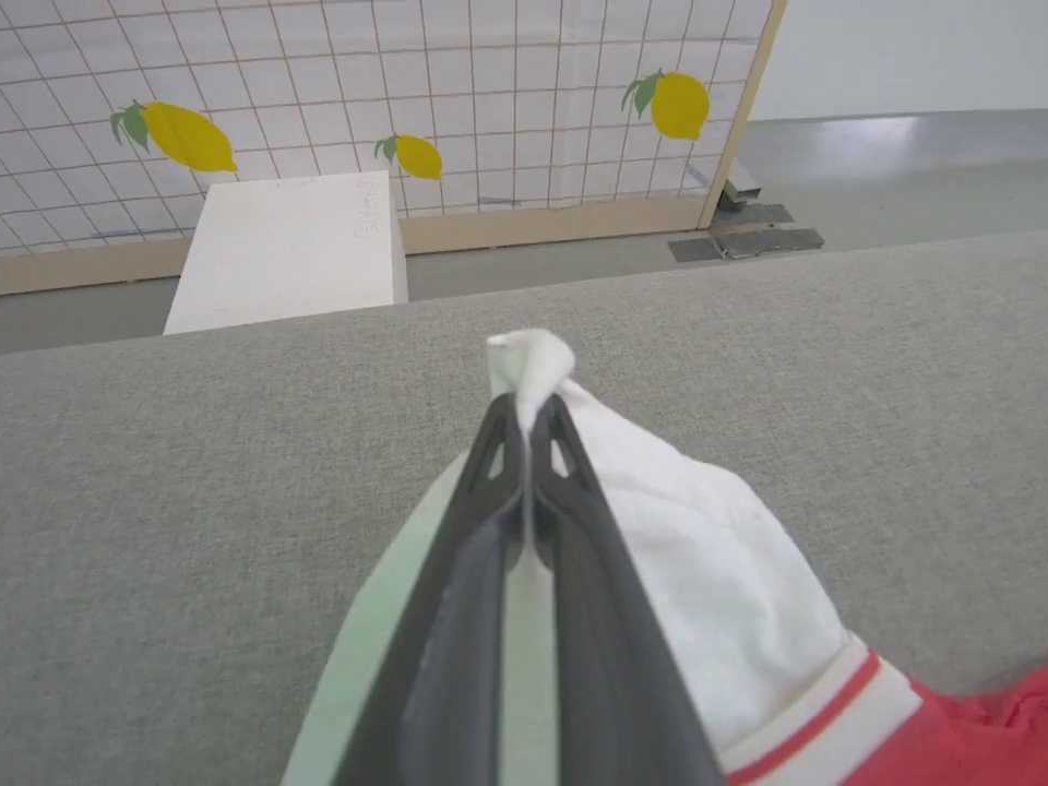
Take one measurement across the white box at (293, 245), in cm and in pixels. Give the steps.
True size ≈ 23.3 cm
Endpoints: (187, 260), (398, 231)
Size in the image = sqrt((398 - 187)^2 + (260 - 231)^2) = 213 px
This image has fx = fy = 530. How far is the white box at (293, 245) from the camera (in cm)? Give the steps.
Depth = focal length * true size / size in the image = 530 * 23.3 / 213 = 58.0 cm
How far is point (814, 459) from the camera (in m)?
0.187
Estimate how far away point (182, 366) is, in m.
0.225
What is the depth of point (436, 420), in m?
0.200
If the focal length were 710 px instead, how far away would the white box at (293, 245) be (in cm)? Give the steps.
Depth = focal length * true size / size in the image = 710 * 23.3 / 213 = 77.7 cm
